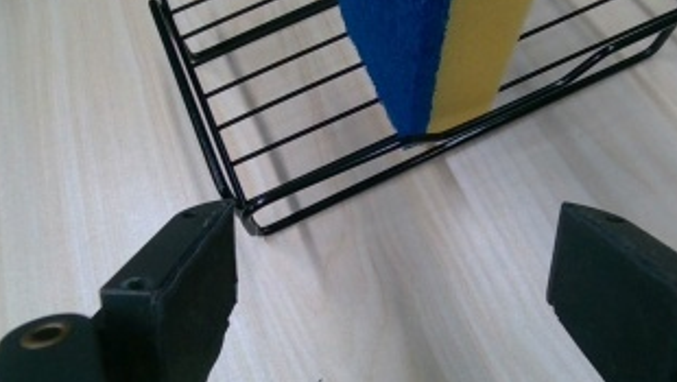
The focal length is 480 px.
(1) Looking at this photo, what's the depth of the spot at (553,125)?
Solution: Around 8.2 inches.
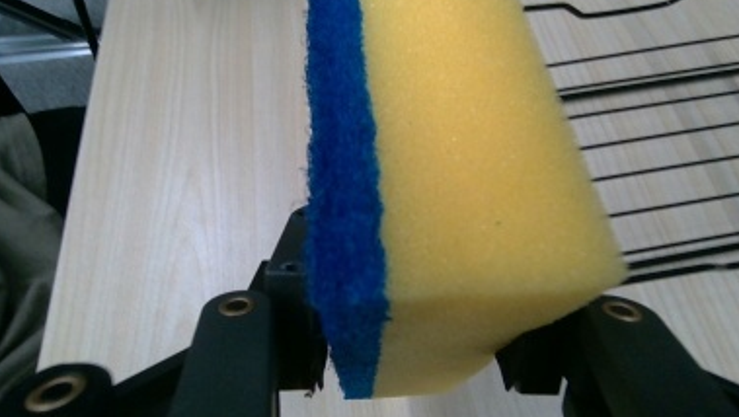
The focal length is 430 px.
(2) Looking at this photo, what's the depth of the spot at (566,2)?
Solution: Around 11.7 inches.
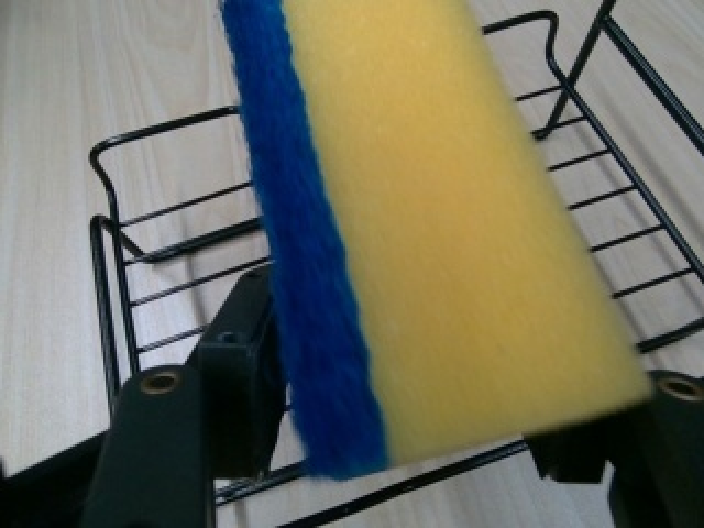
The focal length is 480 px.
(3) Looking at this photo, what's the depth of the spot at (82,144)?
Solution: Around 9.9 inches.
